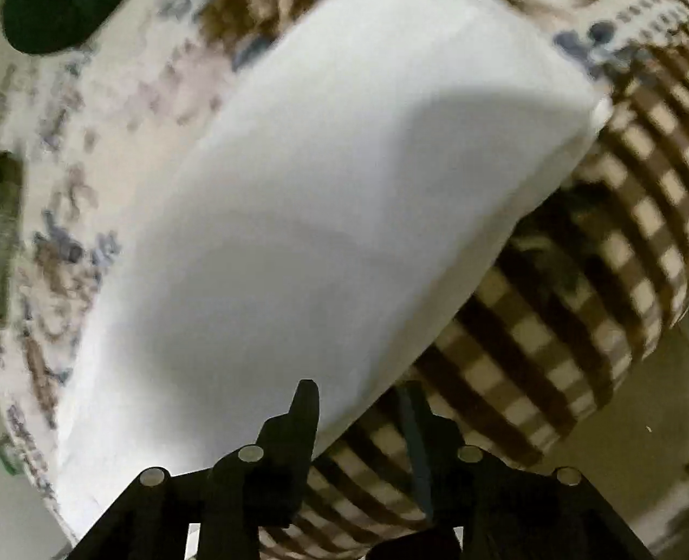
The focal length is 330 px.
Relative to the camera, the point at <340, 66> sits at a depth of 15.9 cm.
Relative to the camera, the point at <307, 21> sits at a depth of 16.5 cm.
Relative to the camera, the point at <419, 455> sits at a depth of 7.8 cm.
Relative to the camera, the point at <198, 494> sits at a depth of 6.2 cm.
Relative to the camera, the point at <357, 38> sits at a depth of 15.5 cm.
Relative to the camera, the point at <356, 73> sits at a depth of 15.6 cm.
